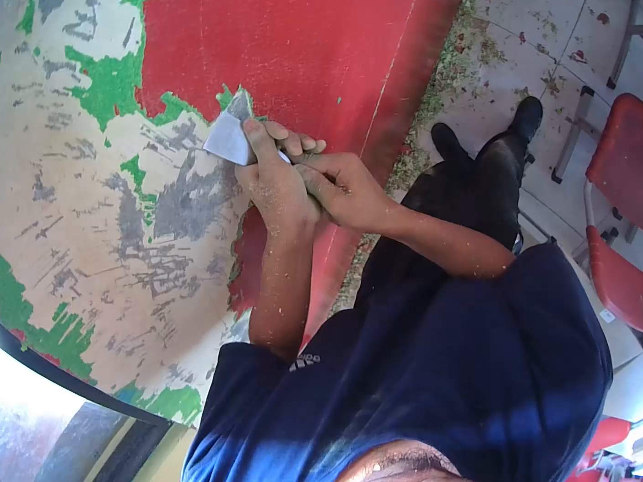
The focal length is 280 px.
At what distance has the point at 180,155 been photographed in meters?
0.213

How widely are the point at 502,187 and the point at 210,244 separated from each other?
0.644 metres

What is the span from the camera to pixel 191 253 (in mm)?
295

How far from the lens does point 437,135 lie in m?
1.139

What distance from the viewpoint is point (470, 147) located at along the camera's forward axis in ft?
3.576

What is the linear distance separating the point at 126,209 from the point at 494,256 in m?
0.401

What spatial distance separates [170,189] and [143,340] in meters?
0.178

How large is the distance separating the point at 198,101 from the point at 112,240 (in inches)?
5.17

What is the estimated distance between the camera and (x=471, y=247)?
0.313 metres

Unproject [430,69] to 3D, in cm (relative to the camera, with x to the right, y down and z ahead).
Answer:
(45.9, -76.5, 100.0)

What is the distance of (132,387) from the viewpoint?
268mm

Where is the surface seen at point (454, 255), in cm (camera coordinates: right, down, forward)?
(16.2, 1.6, 31.7)

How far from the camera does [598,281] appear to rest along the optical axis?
412 mm

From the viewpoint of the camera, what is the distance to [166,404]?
0.373 meters

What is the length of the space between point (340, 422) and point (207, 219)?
0.810 feet

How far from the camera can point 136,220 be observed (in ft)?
0.648

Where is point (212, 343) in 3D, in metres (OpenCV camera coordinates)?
(-0.202, 0.183, 0.464)

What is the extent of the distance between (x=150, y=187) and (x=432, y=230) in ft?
0.954
